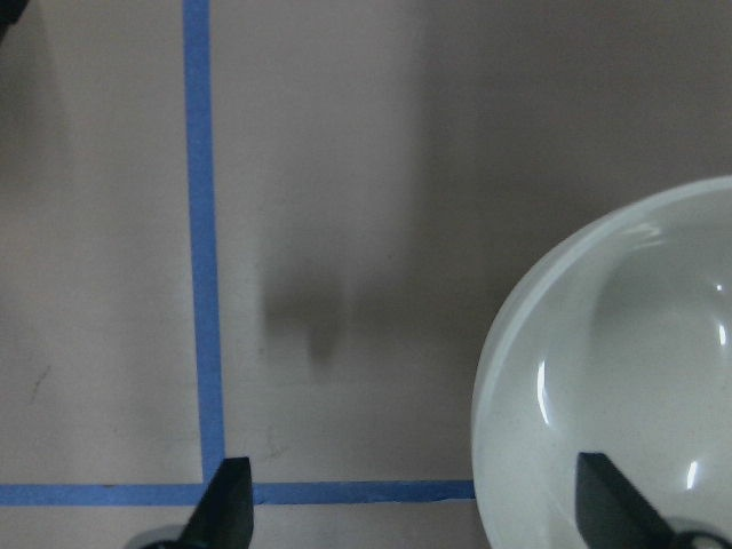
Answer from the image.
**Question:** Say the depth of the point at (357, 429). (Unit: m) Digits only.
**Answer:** 0.236

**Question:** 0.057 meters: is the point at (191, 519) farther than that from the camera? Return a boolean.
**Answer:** true

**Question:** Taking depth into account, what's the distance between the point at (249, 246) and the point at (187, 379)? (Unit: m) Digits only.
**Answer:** 0.064

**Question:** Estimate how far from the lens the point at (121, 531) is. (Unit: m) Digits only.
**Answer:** 0.242

